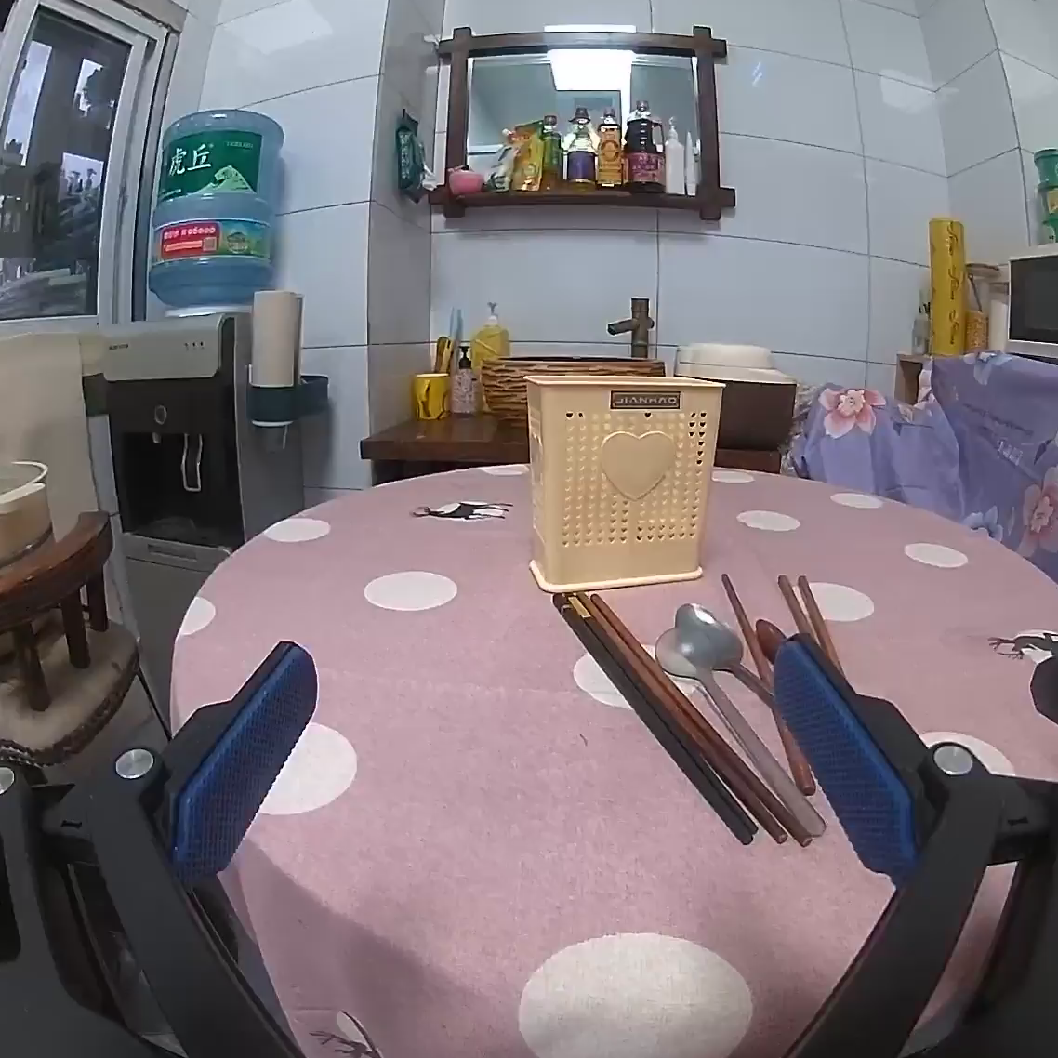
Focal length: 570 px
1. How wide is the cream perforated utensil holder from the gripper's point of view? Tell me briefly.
Maybe 137 mm.
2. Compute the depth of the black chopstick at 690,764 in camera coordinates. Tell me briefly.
About 233 mm.
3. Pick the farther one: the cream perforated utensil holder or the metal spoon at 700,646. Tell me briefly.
Probably the cream perforated utensil holder.
